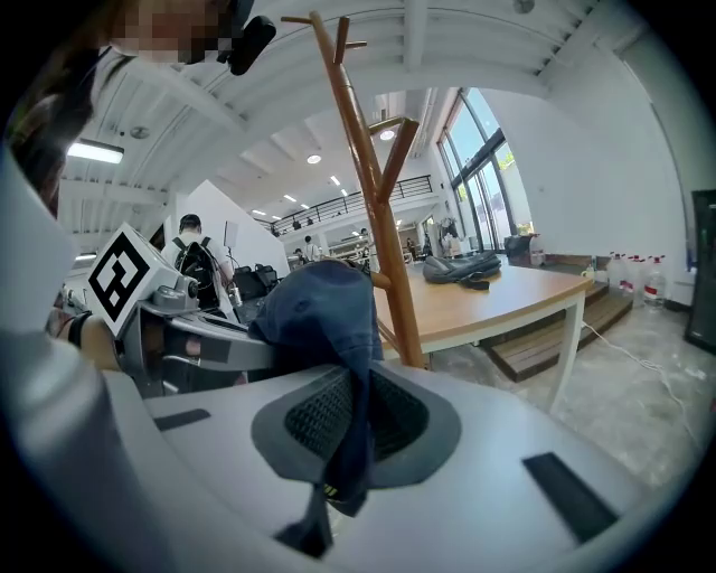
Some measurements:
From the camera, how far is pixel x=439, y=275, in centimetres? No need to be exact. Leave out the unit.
85
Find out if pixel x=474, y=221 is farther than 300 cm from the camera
yep
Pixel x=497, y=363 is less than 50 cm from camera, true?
nope
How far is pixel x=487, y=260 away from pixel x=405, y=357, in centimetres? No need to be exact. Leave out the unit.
88
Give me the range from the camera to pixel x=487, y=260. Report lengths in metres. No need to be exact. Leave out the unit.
0.79
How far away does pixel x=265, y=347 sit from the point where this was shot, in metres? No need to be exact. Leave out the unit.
0.11
